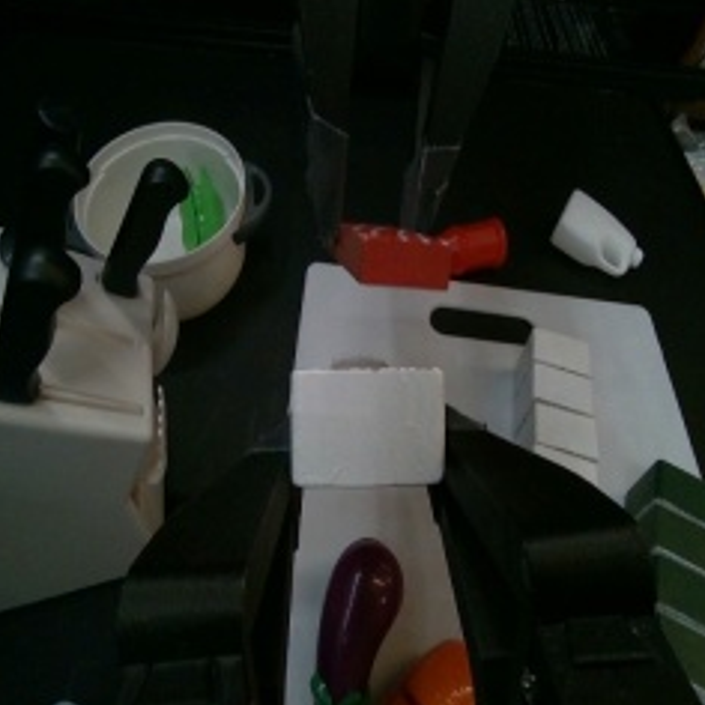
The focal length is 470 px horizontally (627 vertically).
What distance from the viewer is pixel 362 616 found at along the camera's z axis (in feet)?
0.72

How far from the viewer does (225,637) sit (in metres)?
0.07

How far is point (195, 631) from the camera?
0.07 m

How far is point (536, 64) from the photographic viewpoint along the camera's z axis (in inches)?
20.59

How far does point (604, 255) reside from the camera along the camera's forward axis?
1.233 feet

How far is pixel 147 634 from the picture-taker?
0.07 m

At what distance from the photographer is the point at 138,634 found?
6.8 cm

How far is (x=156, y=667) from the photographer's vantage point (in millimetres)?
69
